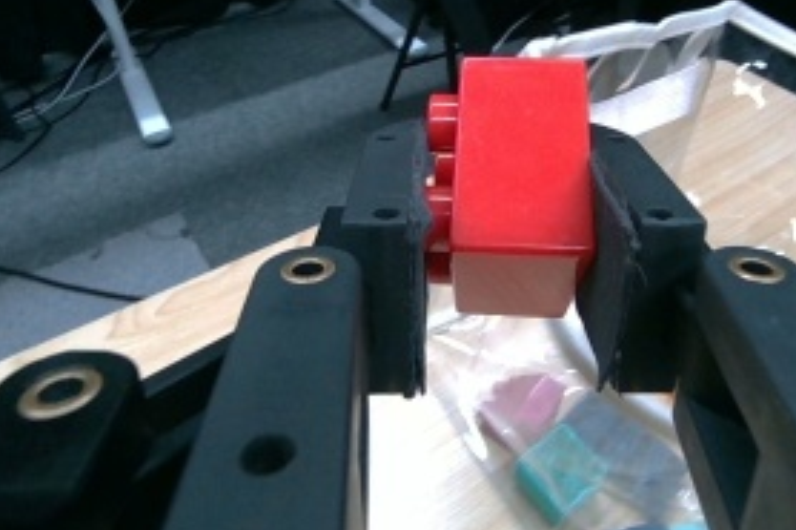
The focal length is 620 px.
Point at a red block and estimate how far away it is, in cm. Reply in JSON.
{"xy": [513, 204], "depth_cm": 10.0}
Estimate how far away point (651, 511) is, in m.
0.306
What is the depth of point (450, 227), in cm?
10.0
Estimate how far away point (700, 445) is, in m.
0.076
